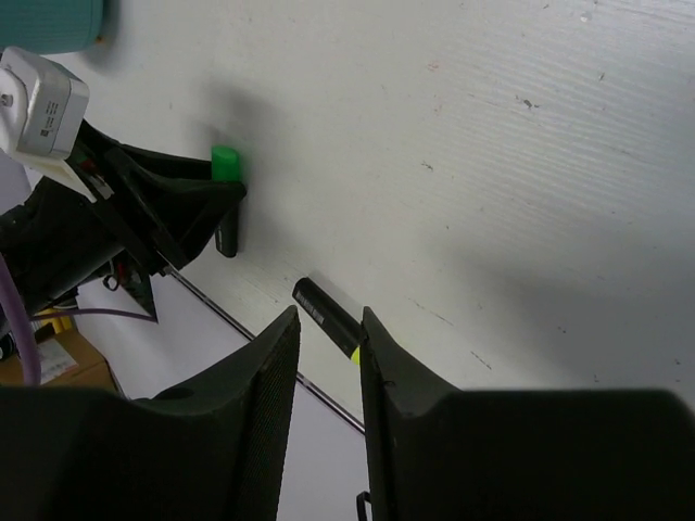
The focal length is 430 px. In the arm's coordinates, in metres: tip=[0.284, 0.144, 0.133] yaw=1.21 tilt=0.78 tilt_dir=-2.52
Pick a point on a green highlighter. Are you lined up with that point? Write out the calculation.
Green highlighter: at (225, 157)
Spot straight below the gripper: (479, 217)
Gap right in the image ~ -0.207 m
Gap up in the image ~ 0.003 m
Image right, in the arm's axes = (cos(yaw), sin(yaw)) = (cos(1.21), sin(1.21)) = (0.353, 0.936)
Image up, in the arm's axes = (-sin(yaw), cos(yaw)) = (-0.936, 0.353)
Move = gap right * image right + gap up * image up = -0.207 * (0.353, 0.936) + 0.003 * (-0.936, 0.353) = (-0.076, -0.193) m
Target = tip + move = (0.284, 0.144) + (-0.076, -0.193) = (0.208, -0.049) m
Distance to move = sqrt((-0.076)**2 + (-0.193)**2) = 0.207 m
Lined up (within 0.02 m)? 0.207 >= 0.02, so no
